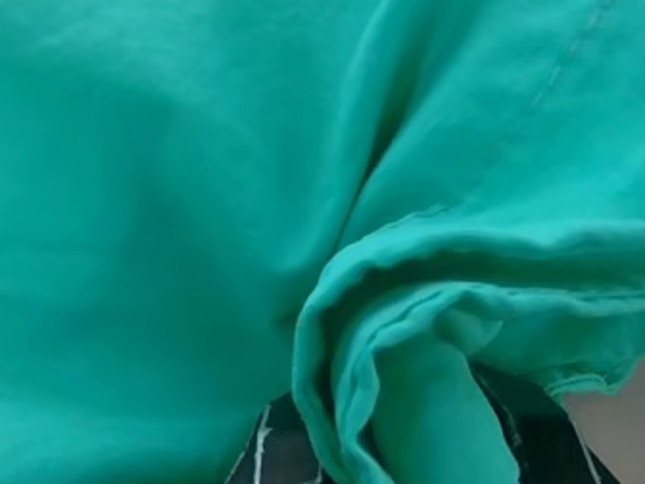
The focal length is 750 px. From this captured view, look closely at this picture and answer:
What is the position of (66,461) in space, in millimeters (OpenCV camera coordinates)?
(-26, 22, 75)

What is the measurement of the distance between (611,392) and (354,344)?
44 millimetres

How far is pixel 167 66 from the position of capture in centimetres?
8.5

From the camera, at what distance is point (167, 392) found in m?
0.085

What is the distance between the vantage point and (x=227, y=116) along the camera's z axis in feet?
0.283

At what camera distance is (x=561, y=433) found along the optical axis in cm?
6.9

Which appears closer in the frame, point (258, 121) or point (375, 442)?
point (375, 442)

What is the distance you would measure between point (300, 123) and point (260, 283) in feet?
0.061

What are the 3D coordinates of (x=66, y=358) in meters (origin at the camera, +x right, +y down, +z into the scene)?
(-0.029, 0.013, 0.084)

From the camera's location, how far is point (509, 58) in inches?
3.05

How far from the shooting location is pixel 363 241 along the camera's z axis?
70mm

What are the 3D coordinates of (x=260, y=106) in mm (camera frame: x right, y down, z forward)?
(-7, -15, 87)

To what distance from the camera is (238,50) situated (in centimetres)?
8.8

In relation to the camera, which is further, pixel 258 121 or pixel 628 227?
pixel 258 121

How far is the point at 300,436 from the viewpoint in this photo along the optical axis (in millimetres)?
69

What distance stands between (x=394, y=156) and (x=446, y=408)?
0.090 feet

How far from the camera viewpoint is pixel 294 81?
88mm

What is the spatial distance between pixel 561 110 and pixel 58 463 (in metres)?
0.061
